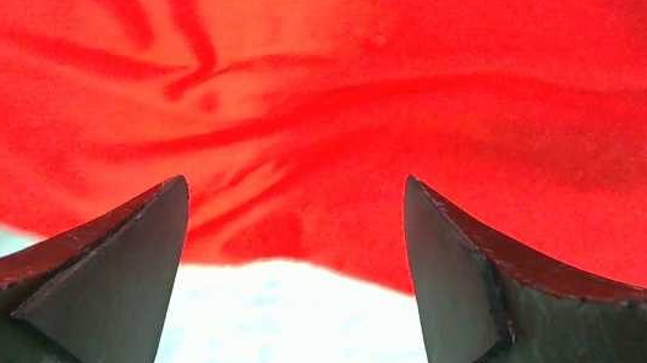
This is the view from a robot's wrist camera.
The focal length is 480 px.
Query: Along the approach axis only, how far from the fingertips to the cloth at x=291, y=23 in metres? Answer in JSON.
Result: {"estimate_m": 0.071}
